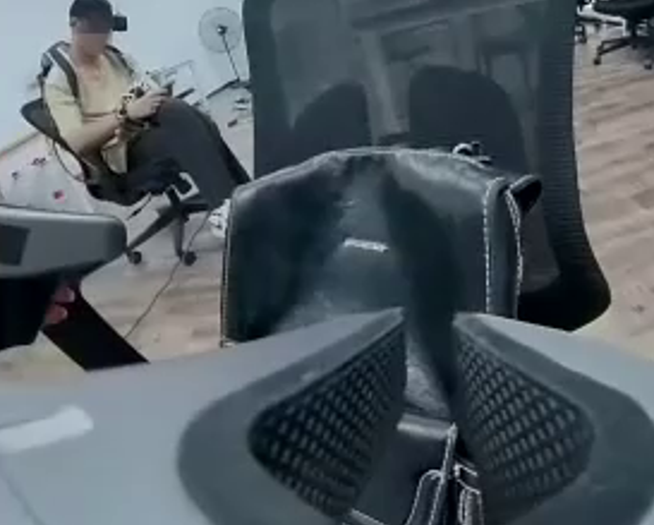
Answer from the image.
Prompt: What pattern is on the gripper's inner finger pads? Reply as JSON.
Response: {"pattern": "grid-like mesh"}

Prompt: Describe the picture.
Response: A black leather-like bag with pale stitching sits on a mesh-backed office chair in front of the gripper, while a person wearing a headset sits on another chair in the background.

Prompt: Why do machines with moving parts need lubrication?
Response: Lubrication reduces friction and wear between the moving parts.

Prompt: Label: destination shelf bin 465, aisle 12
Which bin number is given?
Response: Bin 465

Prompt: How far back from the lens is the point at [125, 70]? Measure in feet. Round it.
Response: From the lens, the point at [125, 70] is about 5 feet away.

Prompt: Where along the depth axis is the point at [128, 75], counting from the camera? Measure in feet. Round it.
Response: The camera's distance to the point at [128, 75] comes out to 5 feet.

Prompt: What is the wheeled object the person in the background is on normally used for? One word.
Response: Sitting

